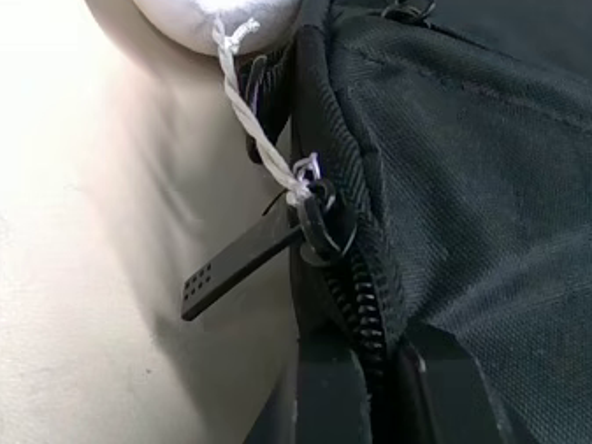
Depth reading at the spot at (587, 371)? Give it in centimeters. 11.0 cm.
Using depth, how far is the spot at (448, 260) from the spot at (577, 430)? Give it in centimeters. 3.2 cm.
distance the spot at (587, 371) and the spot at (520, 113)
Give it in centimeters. 6.0 cm.
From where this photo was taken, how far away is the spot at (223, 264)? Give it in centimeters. 10.8 cm.
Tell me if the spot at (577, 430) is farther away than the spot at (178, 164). No.
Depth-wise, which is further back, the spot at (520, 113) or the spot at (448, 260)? The spot at (520, 113).
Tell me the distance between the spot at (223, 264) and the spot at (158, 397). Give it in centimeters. 2.5 cm.
